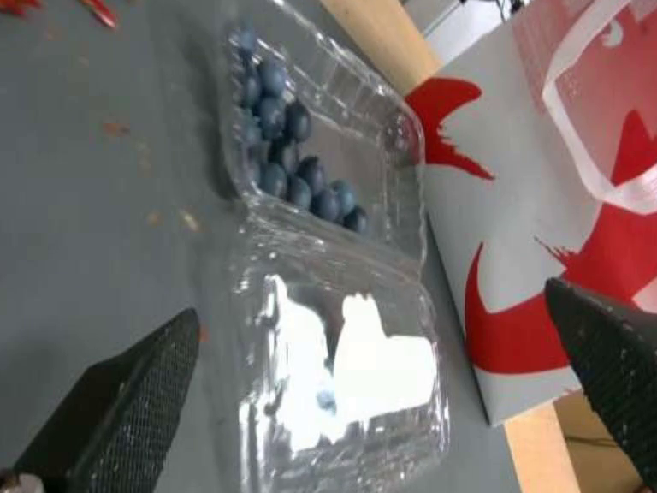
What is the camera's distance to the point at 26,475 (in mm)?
65

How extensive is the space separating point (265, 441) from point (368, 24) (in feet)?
1.520

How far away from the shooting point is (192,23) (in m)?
0.251

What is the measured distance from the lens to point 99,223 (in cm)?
16.1

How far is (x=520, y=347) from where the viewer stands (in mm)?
381

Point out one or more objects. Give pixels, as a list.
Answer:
- lid (344, 388)
- tray (302, 164)

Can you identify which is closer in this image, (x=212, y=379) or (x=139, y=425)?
(x=139, y=425)

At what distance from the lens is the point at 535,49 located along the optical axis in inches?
15.26

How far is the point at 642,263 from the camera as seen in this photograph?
325 mm

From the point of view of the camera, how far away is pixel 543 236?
36.5 centimetres

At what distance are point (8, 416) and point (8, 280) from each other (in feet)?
0.106

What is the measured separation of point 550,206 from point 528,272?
48 millimetres

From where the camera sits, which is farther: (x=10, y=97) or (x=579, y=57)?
(x=579, y=57)

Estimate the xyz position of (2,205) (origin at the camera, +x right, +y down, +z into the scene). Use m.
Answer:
(-0.107, -0.010, 0.137)

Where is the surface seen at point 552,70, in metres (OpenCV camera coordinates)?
(0.177, -0.104, 0.327)

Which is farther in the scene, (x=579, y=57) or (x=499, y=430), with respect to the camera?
(x=499, y=430)

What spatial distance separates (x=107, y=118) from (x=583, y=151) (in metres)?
0.318

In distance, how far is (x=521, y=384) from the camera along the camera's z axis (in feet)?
1.251
